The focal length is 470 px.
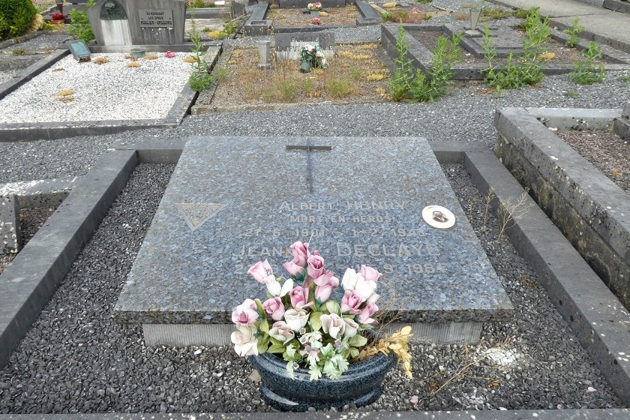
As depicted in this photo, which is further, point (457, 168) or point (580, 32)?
point (580, 32)

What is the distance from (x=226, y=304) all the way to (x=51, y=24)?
12.5 metres

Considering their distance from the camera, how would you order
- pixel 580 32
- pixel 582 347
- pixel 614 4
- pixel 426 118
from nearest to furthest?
pixel 582 347, pixel 426 118, pixel 580 32, pixel 614 4

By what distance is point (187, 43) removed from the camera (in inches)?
364

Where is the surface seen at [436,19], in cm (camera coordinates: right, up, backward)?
(281, 439, -1102)

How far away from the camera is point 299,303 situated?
1480 millimetres

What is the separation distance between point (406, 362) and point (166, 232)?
1.56 meters

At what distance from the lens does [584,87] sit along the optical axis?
6000 mm

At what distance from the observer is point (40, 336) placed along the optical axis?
2.33 metres

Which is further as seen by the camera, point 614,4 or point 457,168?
point 614,4

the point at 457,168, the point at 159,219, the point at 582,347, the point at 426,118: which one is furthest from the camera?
the point at 426,118

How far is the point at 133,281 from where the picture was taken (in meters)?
2.24

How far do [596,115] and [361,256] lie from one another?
2747 millimetres

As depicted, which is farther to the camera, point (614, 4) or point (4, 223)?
point (614, 4)

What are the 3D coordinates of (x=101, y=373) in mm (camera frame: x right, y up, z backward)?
(-975, -749, -2133)

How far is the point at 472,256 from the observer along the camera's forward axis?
243 centimetres

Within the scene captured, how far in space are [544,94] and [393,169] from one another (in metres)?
3.57

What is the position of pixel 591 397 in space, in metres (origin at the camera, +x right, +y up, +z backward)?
(1.17, -0.79, -2.01)

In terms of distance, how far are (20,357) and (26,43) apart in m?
10.3

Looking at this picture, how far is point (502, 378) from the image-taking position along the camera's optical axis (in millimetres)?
2118

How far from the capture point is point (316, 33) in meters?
8.30

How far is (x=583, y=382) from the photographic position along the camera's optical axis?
208 centimetres

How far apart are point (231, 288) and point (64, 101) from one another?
5.67 meters
